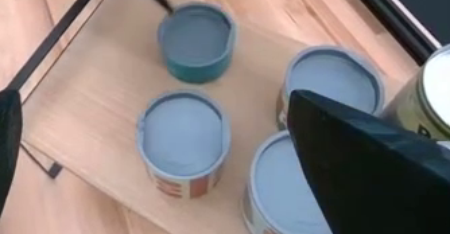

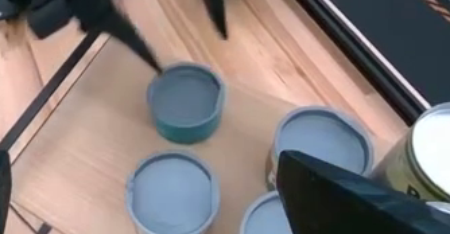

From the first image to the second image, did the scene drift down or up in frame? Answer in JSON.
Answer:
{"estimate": "down"}
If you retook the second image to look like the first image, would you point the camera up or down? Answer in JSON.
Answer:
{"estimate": "down"}
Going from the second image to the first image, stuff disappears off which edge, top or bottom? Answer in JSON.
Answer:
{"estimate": "top"}
